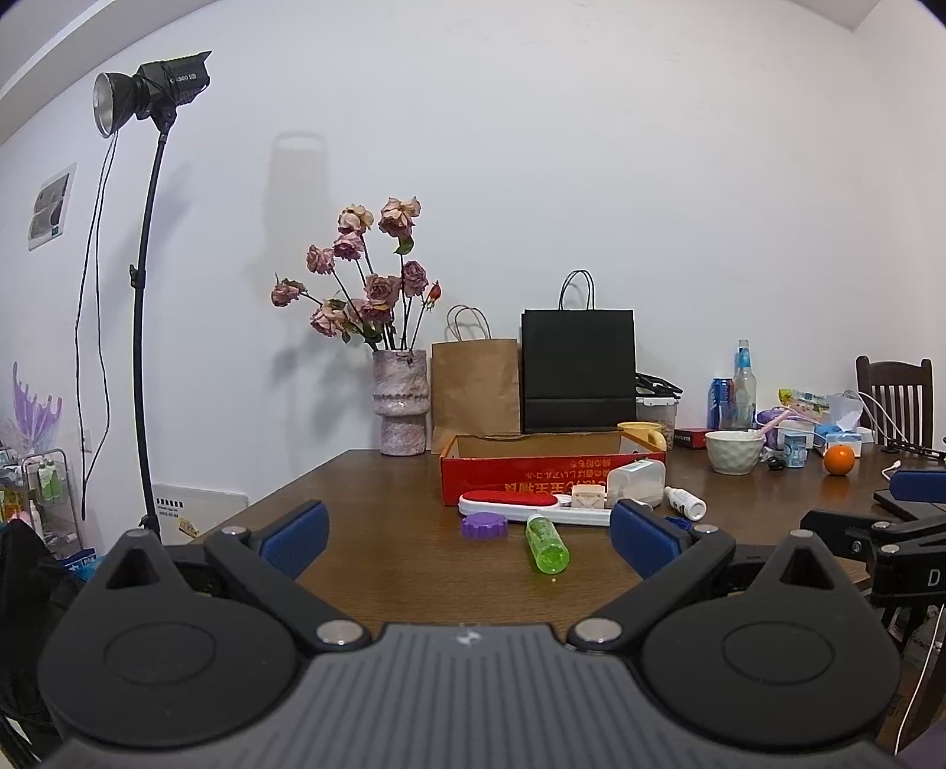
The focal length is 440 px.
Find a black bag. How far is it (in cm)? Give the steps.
Location: (579, 370)
Opposite edges: (522, 352), (634, 349)
Size in pixels = √((634 - 522)² + (352 - 349)²) = 112 px
Real size ≈ 25.7 cm
Depth = focal length · real size / size in pixels = 440 · 25.7 / 112 = 101.0 cm
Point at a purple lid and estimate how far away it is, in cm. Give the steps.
Location: (480, 524)
Opposite edges: (462, 525), (507, 525)
Size in pixels = 507 - 462 = 45 px
Real size ≈ 5.3 cm
Depth = focal length · real size / size in pixels = 440 · 5.3 / 45 = 51.8 cm
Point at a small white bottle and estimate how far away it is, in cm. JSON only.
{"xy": [681, 500], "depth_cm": 52.2}
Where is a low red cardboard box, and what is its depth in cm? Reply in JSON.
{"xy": [550, 463], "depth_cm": 60.1}
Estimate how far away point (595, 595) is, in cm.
34.7
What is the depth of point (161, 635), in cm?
4.8
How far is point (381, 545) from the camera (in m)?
0.477
